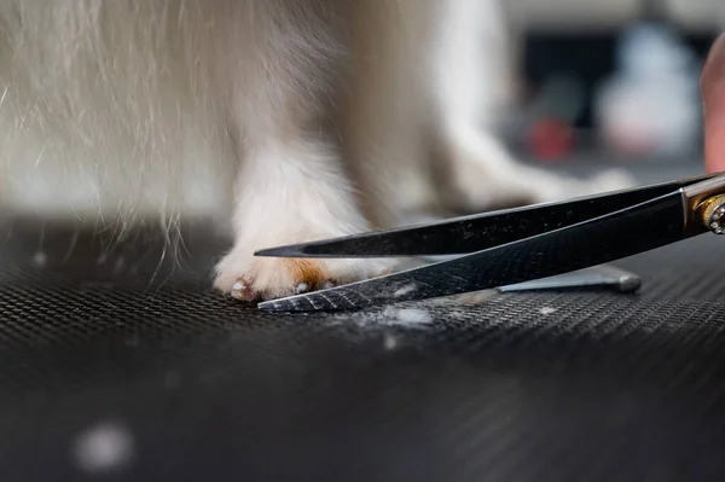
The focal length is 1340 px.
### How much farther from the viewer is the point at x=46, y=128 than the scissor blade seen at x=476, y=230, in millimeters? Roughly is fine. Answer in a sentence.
The point at x=46, y=128 is farther from the camera than the scissor blade seen at x=476, y=230 by 54 mm.

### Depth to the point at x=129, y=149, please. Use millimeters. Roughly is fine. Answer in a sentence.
The estimated depth of the point at x=129, y=149 from the camera is 316 mm.

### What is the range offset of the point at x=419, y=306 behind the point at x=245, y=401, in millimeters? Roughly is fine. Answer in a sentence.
Taking the point at x=245, y=401 as the reference, the point at x=419, y=306 is farther away by 48 mm.

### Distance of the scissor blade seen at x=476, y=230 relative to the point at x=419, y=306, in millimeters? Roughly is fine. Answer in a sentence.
Measured point to point, the point at x=419, y=306 and the scissor blade seen at x=476, y=230 are 20 mm apart.

